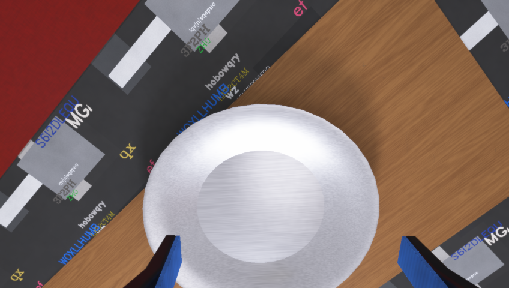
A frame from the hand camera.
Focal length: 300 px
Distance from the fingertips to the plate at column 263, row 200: 194 mm.
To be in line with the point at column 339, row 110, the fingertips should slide 70 mm right.
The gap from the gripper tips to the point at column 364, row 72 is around 213 mm.
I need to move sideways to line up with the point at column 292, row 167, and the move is 25 mm right.
